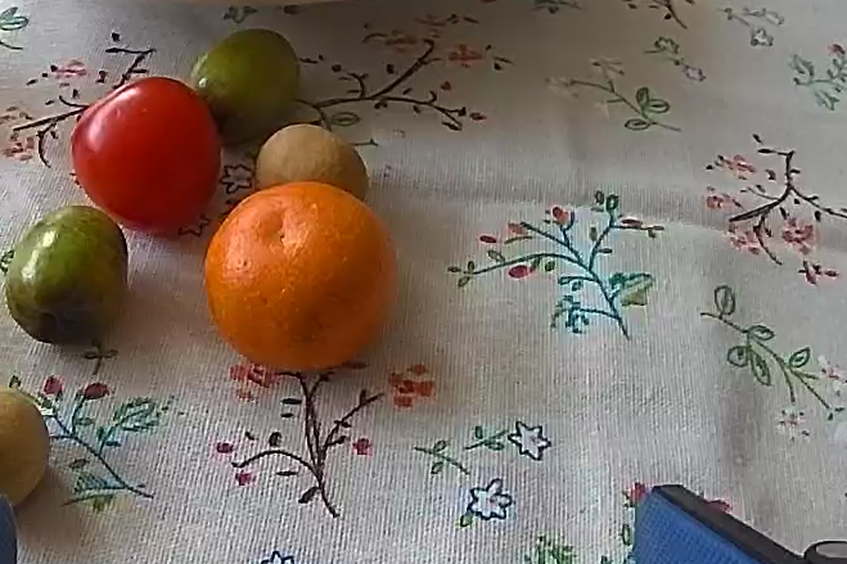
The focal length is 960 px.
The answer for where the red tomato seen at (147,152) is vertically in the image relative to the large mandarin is up.
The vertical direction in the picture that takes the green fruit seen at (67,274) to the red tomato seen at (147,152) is up.
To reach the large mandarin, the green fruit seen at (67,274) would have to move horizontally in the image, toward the right.
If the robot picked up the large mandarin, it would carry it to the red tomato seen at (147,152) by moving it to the left in the frame.
